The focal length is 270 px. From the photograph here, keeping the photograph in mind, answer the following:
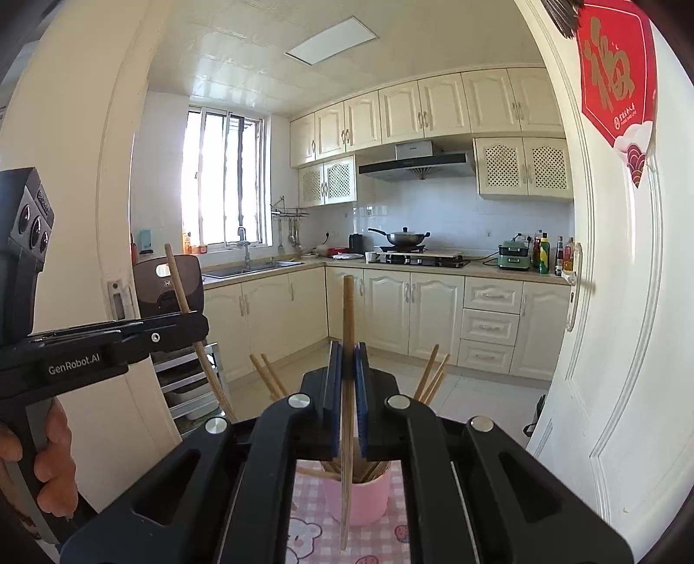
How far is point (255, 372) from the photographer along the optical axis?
181.4 centimetres

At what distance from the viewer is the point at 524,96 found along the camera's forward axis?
1209 millimetres

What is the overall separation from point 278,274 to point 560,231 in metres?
2.219

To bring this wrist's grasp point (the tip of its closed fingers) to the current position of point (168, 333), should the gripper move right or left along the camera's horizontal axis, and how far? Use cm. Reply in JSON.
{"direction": "left", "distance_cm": 9.6}

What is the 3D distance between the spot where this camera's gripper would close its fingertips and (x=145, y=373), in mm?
429

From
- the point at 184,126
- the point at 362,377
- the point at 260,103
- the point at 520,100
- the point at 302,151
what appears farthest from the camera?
the point at 302,151

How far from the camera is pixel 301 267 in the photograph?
2.108m

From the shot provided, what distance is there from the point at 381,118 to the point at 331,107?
596mm

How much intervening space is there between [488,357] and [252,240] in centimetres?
225.5

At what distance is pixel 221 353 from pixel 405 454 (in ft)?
5.792

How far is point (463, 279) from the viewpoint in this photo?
165.1 cm

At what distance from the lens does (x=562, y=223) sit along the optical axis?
152.8 cm

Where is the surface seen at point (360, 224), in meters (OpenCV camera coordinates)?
(0.150, -0.592, 2.676)

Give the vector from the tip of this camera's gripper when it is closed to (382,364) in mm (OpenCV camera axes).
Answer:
(287, 611, 1905)

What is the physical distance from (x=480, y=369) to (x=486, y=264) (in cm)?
77.6

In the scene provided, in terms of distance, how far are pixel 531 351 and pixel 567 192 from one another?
111.9cm

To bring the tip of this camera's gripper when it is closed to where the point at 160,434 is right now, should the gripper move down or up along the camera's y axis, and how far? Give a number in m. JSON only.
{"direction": "down", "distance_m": 0.250}

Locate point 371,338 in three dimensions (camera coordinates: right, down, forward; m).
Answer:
(0.211, 0.469, 2.204)

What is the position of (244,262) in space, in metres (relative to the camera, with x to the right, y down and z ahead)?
(-0.889, -0.178, 2.242)

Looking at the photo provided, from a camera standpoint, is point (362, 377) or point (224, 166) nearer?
point (362, 377)

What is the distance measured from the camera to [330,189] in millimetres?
2490

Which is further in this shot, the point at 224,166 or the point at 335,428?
the point at 224,166

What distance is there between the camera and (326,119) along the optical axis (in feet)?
7.316

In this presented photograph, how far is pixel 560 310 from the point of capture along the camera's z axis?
1.263 m

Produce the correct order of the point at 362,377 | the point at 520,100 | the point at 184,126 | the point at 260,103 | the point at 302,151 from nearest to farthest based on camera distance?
the point at 362,377 < the point at 520,100 < the point at 184,126 < the point at 260,103 < the point at 302,151

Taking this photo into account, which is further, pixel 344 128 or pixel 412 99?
pixel 344 128

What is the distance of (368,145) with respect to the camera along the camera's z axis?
204.1 centimetres
